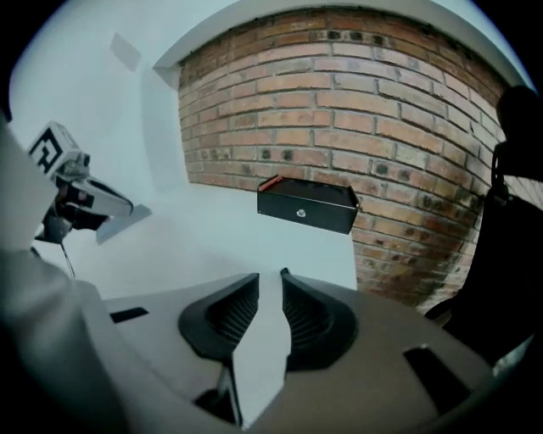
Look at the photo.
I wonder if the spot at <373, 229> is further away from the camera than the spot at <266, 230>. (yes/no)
Yes.

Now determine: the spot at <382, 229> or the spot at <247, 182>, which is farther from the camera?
The spot at <247, 182>.

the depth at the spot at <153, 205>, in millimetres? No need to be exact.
About 406 millimetres.

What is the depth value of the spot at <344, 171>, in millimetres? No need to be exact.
About 344 millimetres.

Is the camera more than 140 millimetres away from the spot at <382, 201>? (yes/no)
Yes.

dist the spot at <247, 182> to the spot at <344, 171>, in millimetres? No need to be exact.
About 351 millimetres.

